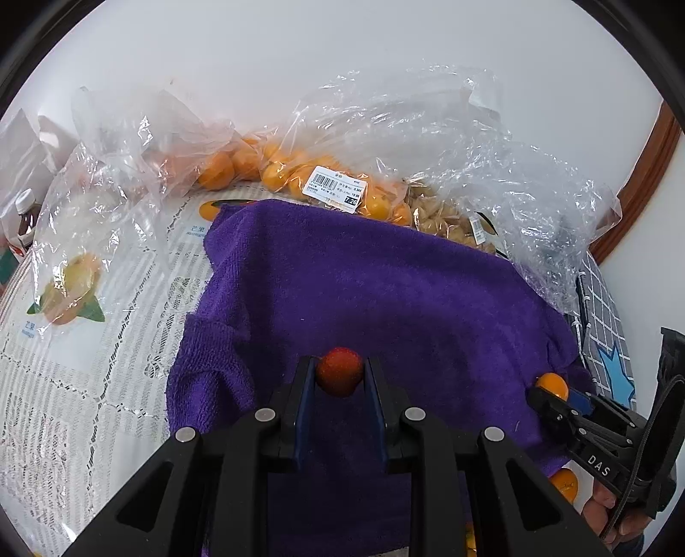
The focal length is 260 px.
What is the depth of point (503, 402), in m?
0.165
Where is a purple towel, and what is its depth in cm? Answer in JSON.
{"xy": [457, 329], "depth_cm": 20.2}
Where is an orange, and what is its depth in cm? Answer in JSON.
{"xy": [552, 384], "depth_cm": 16.5}
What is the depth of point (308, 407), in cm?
9.1
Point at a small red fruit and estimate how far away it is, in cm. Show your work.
Pixel: (341, 368)
Edges: (325, 392), (353, 351)
Size in the image = √((353 − 325)² + (392 − 351)²) = 50 px
Physical size ≈ 2.3 cm
Depth = focal length × physical size / size in the image = 260 × 2.3 / 50 = 12.0 cm
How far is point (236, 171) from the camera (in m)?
0.247
